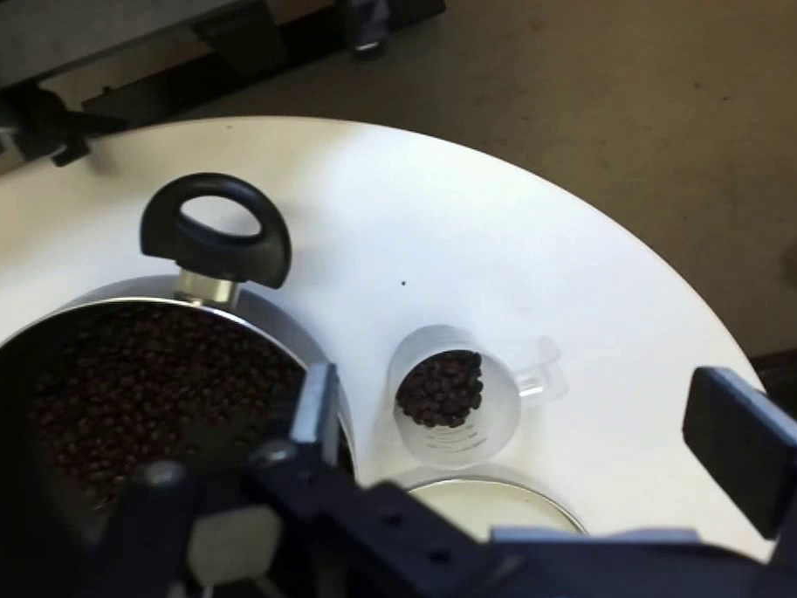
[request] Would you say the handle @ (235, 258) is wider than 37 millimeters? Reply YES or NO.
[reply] YES
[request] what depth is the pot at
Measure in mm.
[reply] 455
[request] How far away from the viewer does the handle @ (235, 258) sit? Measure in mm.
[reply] 356
